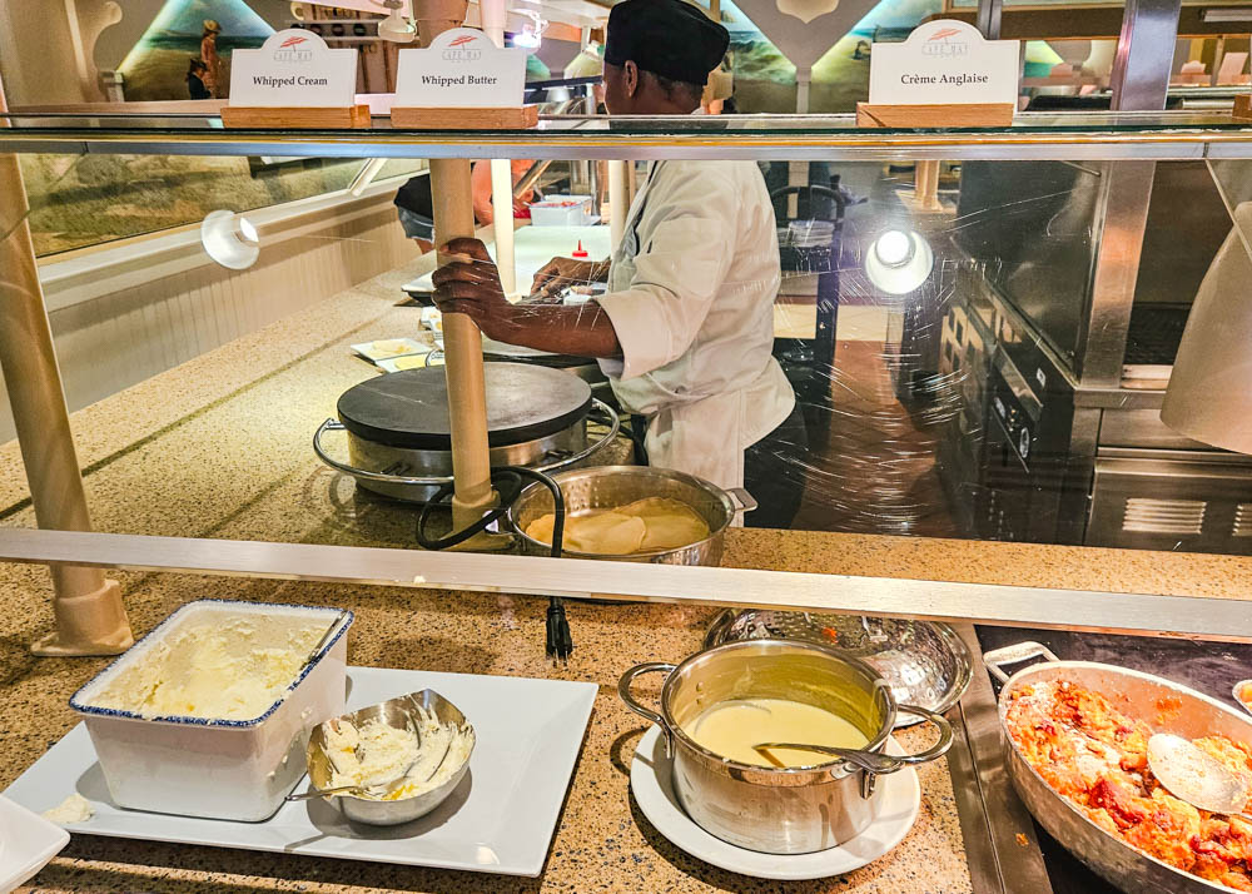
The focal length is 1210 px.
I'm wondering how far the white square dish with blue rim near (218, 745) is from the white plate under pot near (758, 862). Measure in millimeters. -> 543 mm
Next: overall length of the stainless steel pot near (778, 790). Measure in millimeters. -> 324 mm
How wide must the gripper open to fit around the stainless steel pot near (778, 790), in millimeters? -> 209 mm
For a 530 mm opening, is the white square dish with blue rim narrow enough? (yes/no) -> Yes
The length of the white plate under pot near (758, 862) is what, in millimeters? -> 264 mm
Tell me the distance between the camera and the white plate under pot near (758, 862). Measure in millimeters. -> 1172 mm
